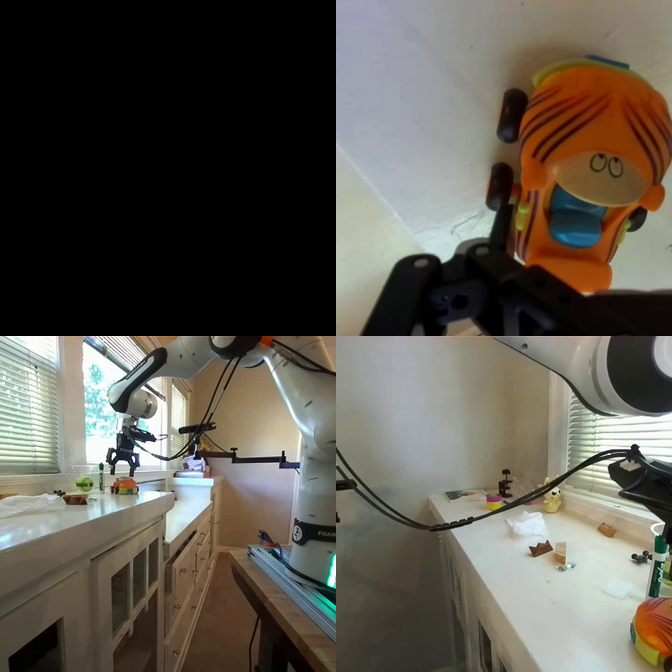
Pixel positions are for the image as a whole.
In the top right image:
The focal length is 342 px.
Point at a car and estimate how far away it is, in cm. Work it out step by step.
Location: (590, 173)
Endpoints: (519, 160), (663, 188)
Span in the image = √((663 - 519)² + (188 - 160)²) = 147 px
Physical span ≈ 7.0 cm
Distance = focal length · physical span / span in the image = 342 · 7.0 / 147 = 16.3 cm
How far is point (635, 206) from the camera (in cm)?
17.2
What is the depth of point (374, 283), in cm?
47.7
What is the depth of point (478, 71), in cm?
18.9
